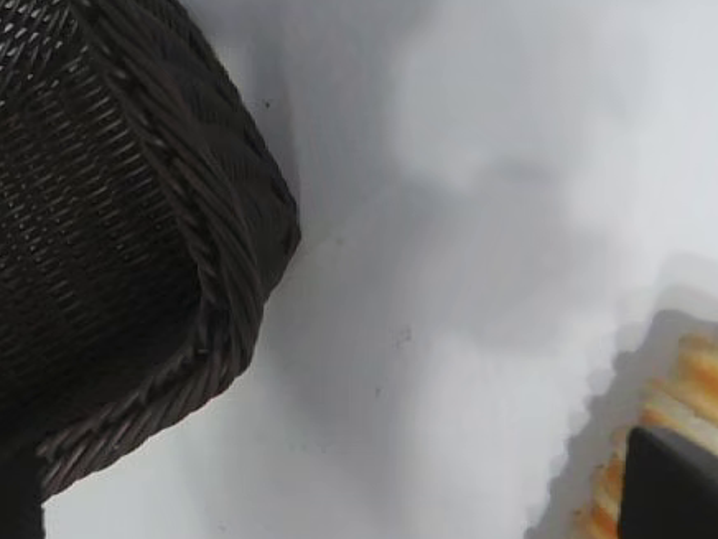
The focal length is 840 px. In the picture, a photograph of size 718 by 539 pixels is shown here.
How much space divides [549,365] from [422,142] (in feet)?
0.316

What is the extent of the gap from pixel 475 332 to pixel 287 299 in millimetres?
80

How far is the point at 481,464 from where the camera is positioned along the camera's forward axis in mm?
320

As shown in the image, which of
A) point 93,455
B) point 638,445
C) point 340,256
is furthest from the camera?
point 340,256

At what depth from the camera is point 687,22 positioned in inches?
11.50

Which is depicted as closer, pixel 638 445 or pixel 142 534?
pixel 638 445

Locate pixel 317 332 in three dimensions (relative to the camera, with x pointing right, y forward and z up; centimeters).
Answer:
(-1.7, 34.5, -2.6)

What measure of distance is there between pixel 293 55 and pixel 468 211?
0.324ft

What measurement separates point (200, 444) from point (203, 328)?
138 mm

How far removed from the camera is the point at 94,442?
24.9 centimetres

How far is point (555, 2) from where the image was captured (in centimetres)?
30.8

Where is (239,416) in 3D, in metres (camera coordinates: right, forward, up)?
(-0.051, 0.358, -0.063)

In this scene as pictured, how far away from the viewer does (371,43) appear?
335 millimetres

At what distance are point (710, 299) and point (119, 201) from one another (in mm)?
238

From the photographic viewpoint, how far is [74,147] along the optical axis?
14.67 inches

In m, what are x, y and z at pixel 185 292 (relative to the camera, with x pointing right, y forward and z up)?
(-0.074, 0.354, -0.010)

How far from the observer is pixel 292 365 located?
34.9 cm

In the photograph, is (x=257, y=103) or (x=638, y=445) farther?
(x=257, y=103)

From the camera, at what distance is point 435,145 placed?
326mm

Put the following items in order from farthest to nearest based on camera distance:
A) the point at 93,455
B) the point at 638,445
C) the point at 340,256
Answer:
1. the point at 340,256
2. the point at 93,455
3. the point at 638,445

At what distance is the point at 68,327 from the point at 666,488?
318mm

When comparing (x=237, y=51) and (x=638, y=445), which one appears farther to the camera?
(x=237, y=51)

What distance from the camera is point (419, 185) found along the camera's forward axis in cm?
32.8
